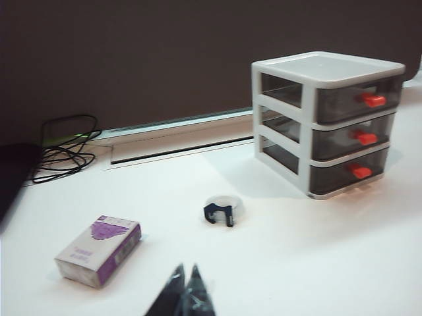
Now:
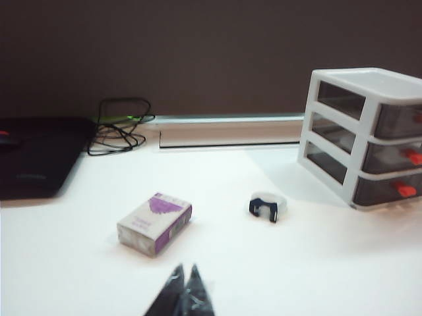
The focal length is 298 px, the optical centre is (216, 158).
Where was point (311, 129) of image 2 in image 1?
[261, 122]
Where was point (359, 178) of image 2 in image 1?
[311, 166]
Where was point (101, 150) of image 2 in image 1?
[47, 175]
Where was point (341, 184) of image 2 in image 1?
[297, 174]
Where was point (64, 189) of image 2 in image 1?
[6, 225]
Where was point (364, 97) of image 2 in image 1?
[301, 84]
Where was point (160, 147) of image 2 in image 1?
[111, 162]
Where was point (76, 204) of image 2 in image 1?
[15, 241]
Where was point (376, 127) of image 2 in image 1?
[318, 113]
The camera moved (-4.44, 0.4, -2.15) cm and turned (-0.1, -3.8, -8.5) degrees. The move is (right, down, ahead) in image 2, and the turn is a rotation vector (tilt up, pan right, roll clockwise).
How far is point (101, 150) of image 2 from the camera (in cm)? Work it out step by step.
In image 1: (47, 175)
Lens distortion: small
With the camera's turn undone = (47, 175) rotated by (0.1, 3.8, 8.5) degrees = (72, 151)
Parallax in x = 72 - 101 = -29 px
Pixels from centre = 72 - 216 = -144 px
Depth = (focal length · move right - pixels from centre · move ahead) / parallax = (298 · (-4.44) - (-144) · (-2.15)) / (-29) = (-1323.12 - 309.6) / (-29) = -1632.72 / (-29) = 56.3 cm
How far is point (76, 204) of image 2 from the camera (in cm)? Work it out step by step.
In image 1: (15, 241)
Lens distortion: small
With the camera's turn undone = (15, 241) rotated by (0.1, 3.8, 8.5) degrees = (33, 209)
Parallax in x = 33 - 76 = -43 px
Pixels from centre = 33 - 216 = -183 px
Depth = (focal length · move right - pixels from centre · move ahead) / parallax = (298 · (-4.44) - (-183) · (-2.15)) / (-43) = (-1323.12 - 393.45) / (-43) = -1716.57 / (-43) = 39.9 cm
